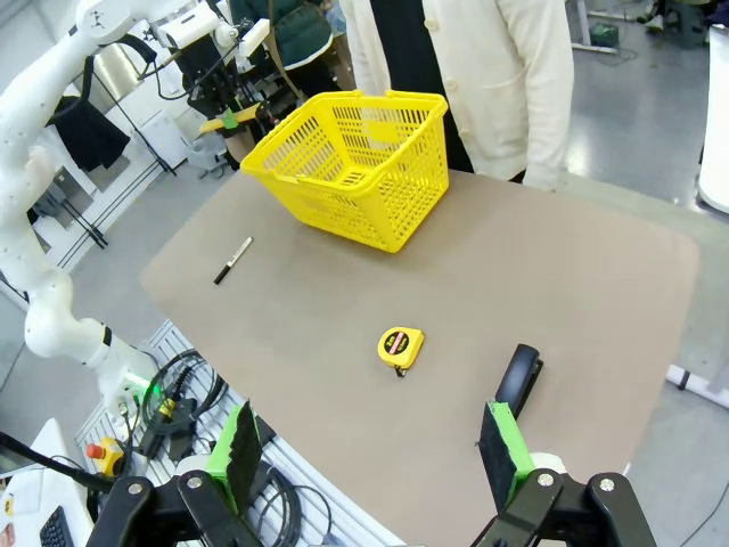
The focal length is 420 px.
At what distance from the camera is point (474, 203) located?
0.729 meters

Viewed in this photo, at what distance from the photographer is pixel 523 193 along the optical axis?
68.2 centimetres

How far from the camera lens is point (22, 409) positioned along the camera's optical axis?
2.617 meters

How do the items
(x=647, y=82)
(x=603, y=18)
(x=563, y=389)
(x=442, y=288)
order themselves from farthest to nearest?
(x=603, y=18) > (x=647, y=82) > (x=442, y=288) > (x=563, y=389)

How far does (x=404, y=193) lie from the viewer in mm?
654

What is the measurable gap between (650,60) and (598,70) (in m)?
0.425

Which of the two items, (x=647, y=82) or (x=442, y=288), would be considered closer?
(x=442, y=288)

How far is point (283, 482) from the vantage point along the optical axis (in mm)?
573

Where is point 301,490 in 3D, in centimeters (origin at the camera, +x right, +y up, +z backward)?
(-8.4, -30.7, -57.4)

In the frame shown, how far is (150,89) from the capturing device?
3479mm

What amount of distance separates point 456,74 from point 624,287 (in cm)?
43.6

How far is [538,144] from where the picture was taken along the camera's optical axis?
2.096 feet

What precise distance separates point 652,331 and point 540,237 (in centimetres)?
23.7

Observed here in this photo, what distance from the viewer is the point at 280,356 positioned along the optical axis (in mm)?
760

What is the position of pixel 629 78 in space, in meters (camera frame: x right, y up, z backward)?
(1.727, 1.323, -1.990)

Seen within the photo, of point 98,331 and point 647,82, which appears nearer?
point 98,331

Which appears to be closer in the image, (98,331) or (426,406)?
(426,406)

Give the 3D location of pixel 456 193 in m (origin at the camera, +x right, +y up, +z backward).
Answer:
(0.190, 0.179, -0.766)

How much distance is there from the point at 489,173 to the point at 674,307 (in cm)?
44.6

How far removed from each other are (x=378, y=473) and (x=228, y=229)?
0.820 meters

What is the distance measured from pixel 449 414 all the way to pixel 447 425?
0.053 feet

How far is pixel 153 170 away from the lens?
3.845 meters

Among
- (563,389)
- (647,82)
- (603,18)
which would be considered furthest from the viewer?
(603,18)
